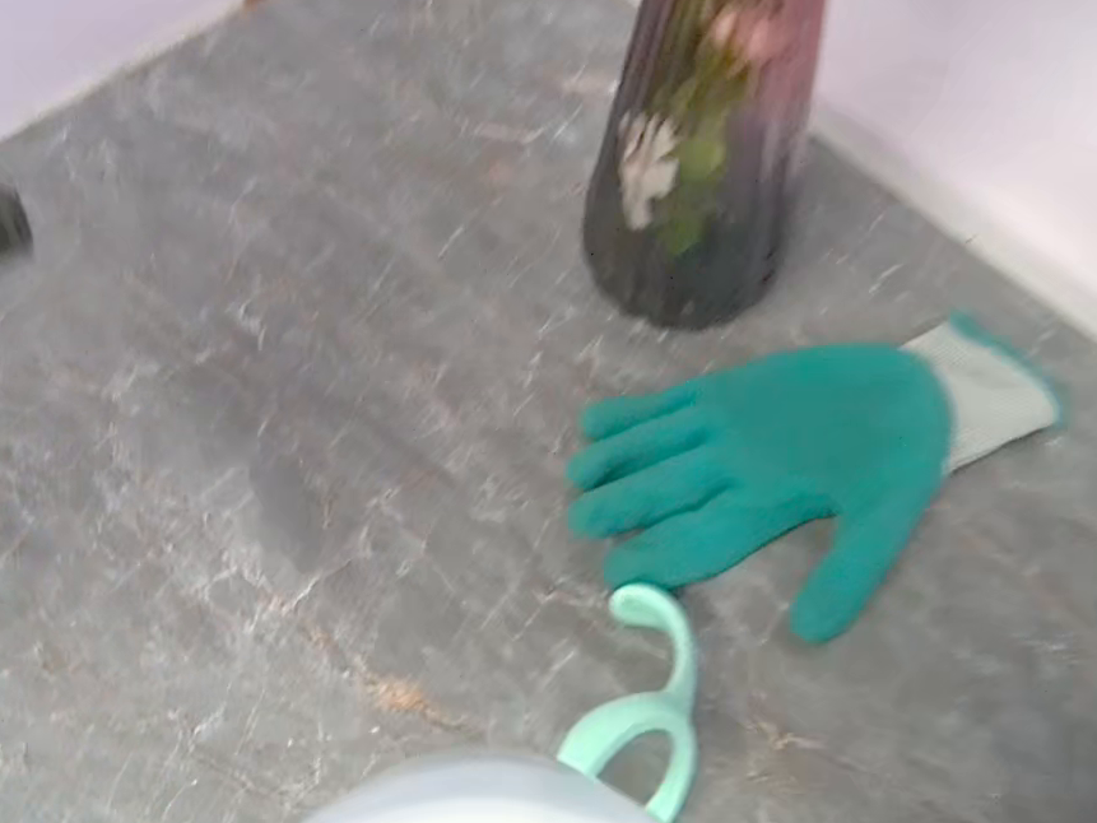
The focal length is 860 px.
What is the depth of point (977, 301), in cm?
42.8
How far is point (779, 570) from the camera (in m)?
0.37
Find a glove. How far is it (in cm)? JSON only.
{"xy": [831, 431], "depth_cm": 38.2}
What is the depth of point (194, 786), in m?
0.34
